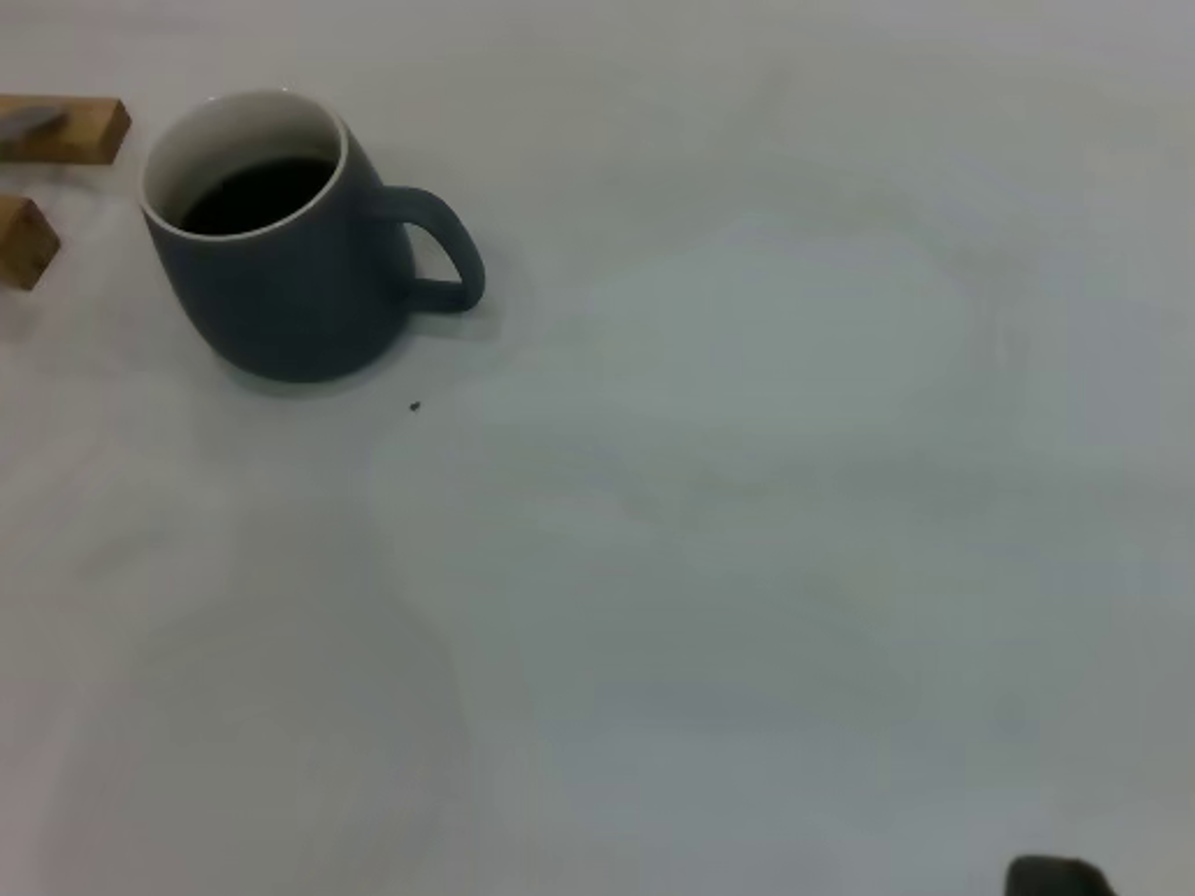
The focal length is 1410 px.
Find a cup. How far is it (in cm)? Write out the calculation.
Position in the image: (274, 221)
Edges: (177, 292), (379, 183)
Size in pixels = √((379 - 177)² + (292 - 183)²) = 230 px
Actual size ≈ 9.1 cm
Distance from the camera = focal length × actual size / size in pixels = 1410 × 9.1 / 230 = 55.8 cm
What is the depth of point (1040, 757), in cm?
50.8
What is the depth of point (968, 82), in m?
0.678
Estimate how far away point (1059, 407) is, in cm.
58.3
